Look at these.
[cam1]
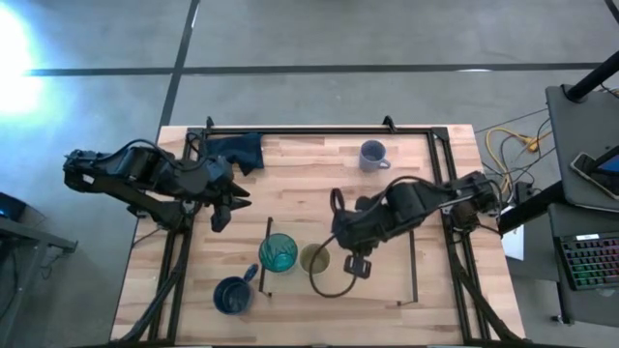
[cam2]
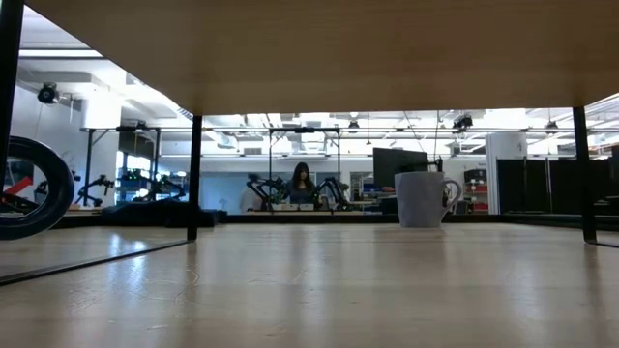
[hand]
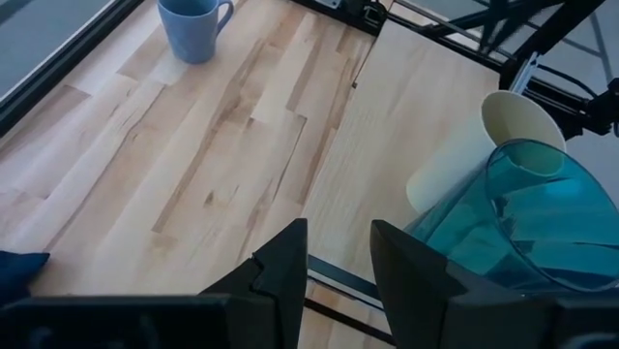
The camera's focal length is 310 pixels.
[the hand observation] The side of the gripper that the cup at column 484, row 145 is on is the right.
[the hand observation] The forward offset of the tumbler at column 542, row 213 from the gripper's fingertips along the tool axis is 9.1 cm.
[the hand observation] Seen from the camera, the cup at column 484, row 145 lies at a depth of 23.2 cm.
